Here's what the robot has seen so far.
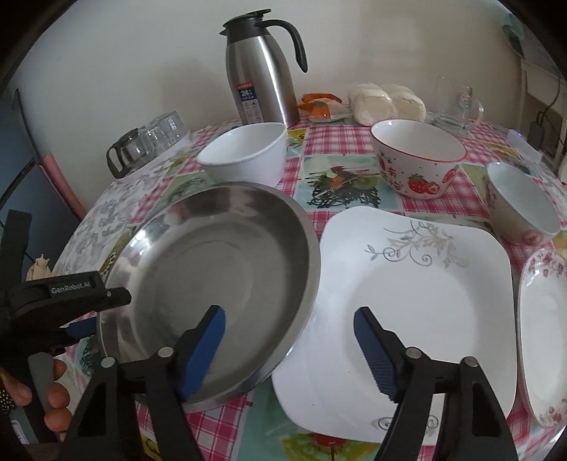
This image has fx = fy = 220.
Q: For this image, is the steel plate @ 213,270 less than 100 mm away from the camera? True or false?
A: False
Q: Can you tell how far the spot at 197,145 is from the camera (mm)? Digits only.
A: 456
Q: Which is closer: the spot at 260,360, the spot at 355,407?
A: spot at 355,407
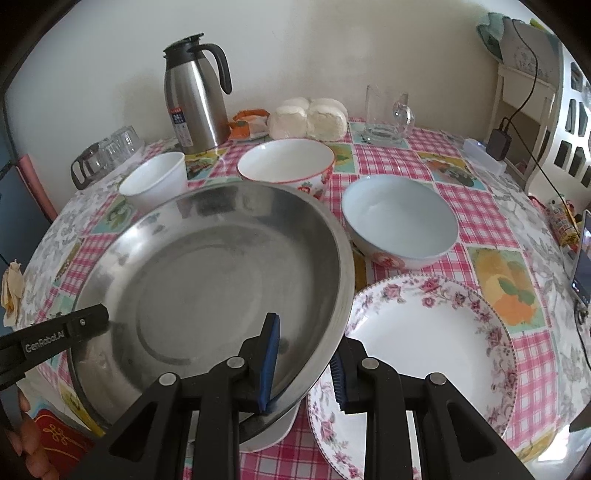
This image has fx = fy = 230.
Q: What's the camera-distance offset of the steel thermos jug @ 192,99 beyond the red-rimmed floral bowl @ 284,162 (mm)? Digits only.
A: 50
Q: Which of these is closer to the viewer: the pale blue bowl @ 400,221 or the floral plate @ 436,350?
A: floral plate
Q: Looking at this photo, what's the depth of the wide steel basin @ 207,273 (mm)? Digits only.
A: 179
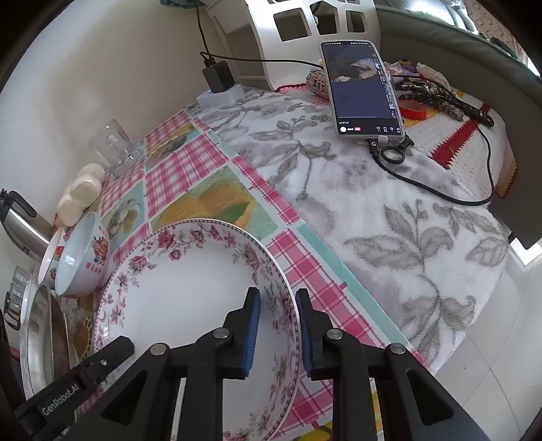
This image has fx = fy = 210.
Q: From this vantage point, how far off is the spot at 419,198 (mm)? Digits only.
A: 143
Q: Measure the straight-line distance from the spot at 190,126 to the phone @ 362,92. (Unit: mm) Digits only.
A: 321
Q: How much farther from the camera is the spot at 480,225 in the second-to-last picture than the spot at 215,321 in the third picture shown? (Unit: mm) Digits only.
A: 108
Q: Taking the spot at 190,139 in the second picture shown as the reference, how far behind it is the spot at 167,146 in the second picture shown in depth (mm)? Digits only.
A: 96
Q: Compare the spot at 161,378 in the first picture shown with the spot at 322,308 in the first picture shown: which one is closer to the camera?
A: spot at 161,378 in the first picture shown
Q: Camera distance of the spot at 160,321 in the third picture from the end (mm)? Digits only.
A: 179
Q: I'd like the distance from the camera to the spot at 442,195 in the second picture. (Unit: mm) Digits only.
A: 281
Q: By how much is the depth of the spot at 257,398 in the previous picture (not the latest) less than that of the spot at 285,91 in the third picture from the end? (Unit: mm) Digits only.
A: 287
